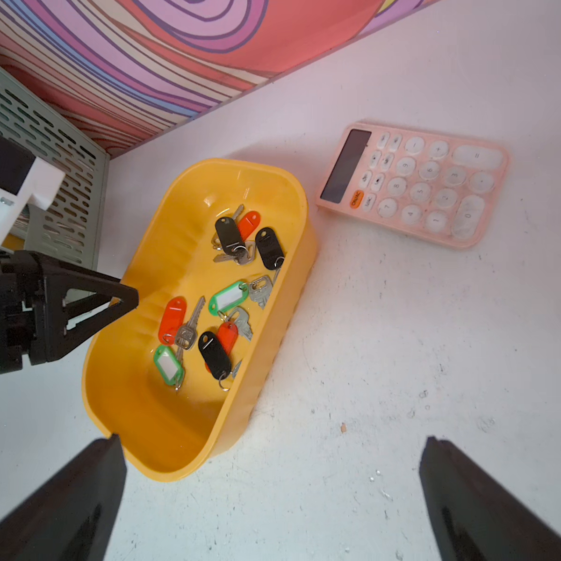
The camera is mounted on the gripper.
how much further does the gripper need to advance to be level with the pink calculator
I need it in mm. Approximately 206 mm.
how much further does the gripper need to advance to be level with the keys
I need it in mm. Approximately 226 mm.
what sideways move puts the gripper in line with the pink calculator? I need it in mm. It comes to 113 mm right.
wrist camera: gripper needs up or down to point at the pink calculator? Go up to aim at the pink calculator.
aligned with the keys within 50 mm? No
